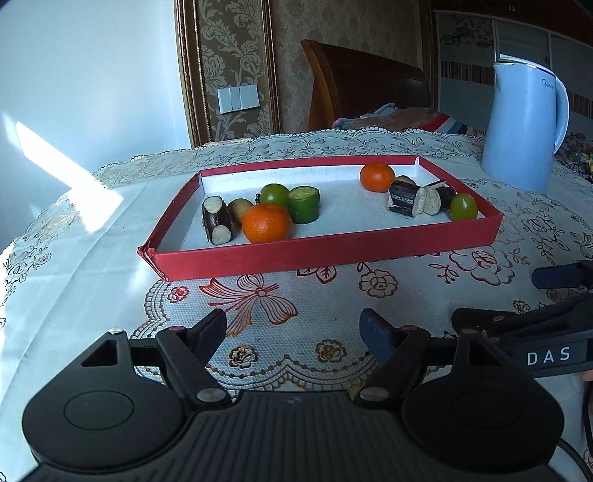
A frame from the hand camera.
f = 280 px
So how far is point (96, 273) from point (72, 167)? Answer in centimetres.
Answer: about 66.0 cm
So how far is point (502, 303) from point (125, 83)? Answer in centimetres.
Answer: about 98.2 cm
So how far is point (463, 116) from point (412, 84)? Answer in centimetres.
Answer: about 148.2 cm
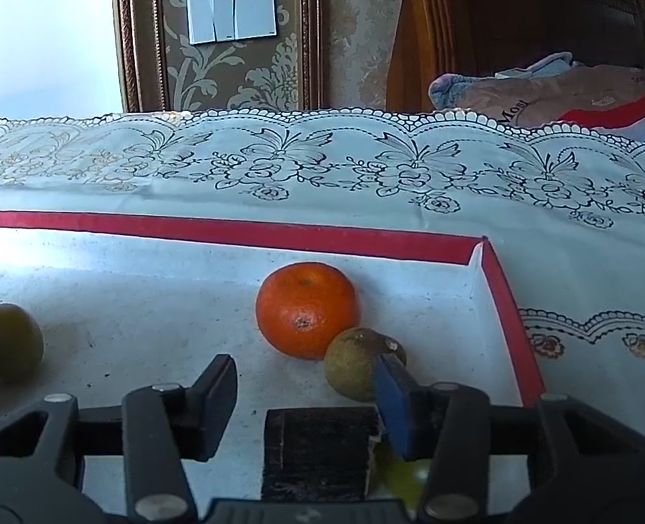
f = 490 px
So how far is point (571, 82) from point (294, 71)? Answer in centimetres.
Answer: about 75.4 cm
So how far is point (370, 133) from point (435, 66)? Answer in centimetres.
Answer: about 67.7 cm
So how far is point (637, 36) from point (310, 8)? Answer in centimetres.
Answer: about 187.4 cm
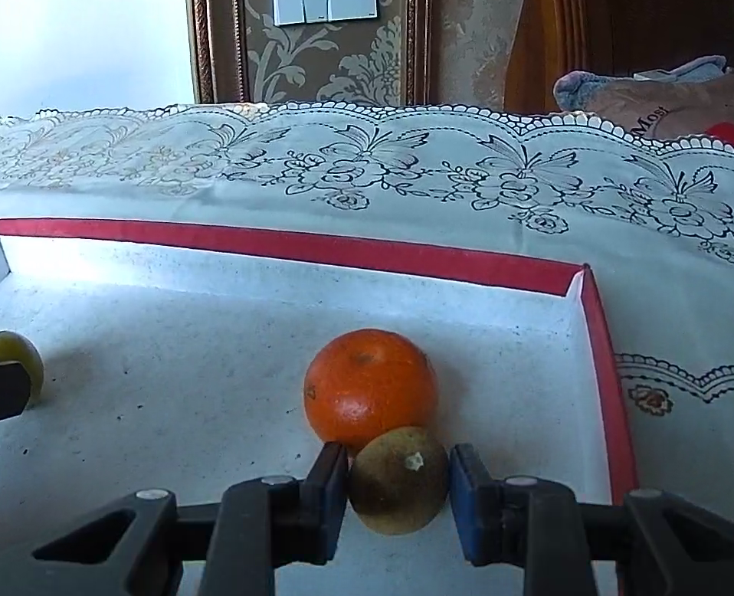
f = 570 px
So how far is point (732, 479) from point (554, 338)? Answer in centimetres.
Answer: about 9.7 cm
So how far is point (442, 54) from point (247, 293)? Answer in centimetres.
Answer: about 91.2 cm
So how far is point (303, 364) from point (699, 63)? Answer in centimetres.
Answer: about 143.0 cm
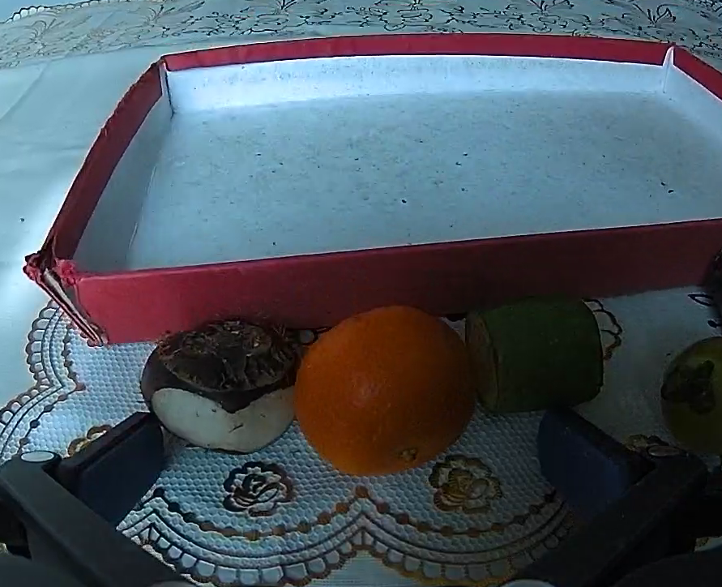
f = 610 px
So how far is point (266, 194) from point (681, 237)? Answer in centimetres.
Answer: about 16.4 cm
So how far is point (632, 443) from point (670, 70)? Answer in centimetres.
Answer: about 28.5 cm
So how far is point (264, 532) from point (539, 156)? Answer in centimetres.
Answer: about 21.2 cm
